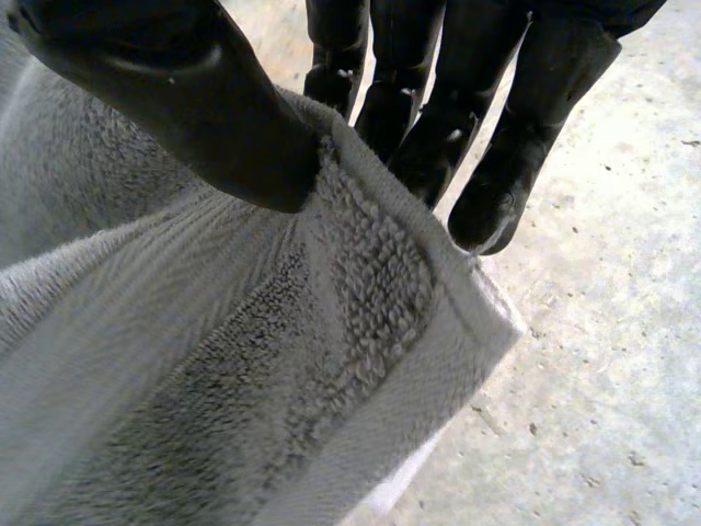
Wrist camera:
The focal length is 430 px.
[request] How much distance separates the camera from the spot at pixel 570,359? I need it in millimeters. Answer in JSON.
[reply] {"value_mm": 520}
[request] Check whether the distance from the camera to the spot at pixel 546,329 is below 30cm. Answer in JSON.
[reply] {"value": false}
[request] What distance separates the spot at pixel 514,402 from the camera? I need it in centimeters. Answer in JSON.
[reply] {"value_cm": 50.6}
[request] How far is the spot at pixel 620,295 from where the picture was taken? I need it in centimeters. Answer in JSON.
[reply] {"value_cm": 54.7}
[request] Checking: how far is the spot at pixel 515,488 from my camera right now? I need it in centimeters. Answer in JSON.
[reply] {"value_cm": 46.7}
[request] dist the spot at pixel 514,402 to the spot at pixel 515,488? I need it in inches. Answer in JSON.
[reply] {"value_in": 3.6}
